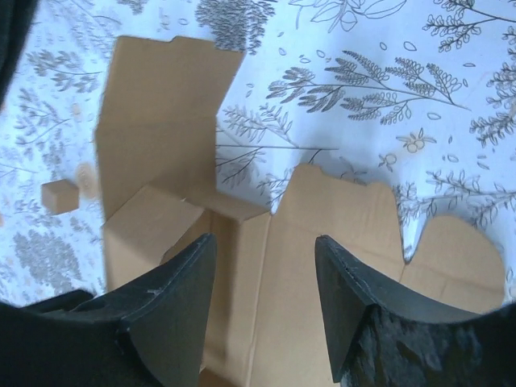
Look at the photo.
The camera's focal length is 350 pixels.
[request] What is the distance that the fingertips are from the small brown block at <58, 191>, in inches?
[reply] About 11.1 in straight-line.
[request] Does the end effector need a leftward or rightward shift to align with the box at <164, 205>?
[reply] Going by the photo, left.
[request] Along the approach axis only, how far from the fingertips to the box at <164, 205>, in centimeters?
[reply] Roughly 4.0 cm.
